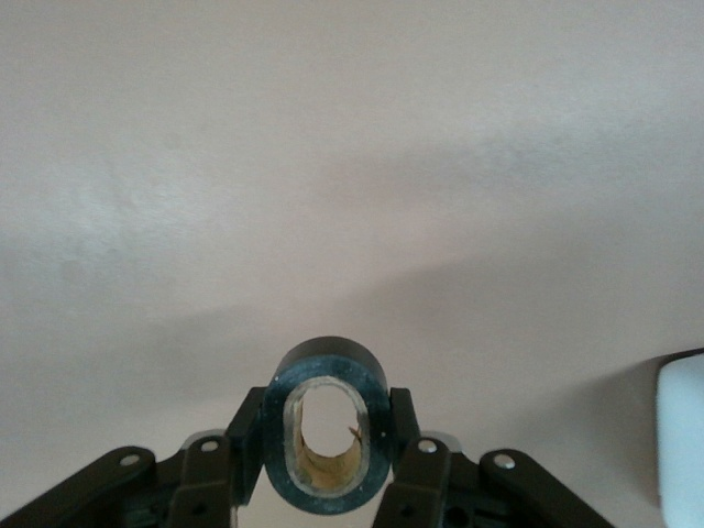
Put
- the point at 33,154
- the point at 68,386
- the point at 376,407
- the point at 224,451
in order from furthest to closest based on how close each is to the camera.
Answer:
the point at 68,386 > the point at 33,154 > the point at 376,407 > the point at 224,451

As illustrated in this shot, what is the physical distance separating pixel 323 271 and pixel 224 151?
0.093 m

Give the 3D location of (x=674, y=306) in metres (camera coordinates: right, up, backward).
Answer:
(0.220, -0.026, -0.290)

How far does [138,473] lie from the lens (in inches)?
4.10

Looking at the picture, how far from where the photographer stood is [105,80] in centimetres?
23.9

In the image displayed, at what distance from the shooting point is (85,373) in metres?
0.270

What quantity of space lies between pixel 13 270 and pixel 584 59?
0.368m

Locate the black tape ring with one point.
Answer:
[328, 438]

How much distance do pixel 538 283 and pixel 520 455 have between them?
192 mm

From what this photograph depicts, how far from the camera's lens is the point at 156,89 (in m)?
0.242

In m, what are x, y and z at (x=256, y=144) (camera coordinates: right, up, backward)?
(-0.058, 0.074, -0.252)

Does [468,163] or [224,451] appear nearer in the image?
[224,451]

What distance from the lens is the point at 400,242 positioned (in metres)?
0.269

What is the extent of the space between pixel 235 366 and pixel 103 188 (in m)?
0.134

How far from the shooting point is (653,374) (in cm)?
29.9

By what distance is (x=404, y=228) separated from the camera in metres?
0.268

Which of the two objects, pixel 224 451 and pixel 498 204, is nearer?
pixel 224 451

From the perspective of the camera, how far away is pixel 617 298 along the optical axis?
28.6 cm
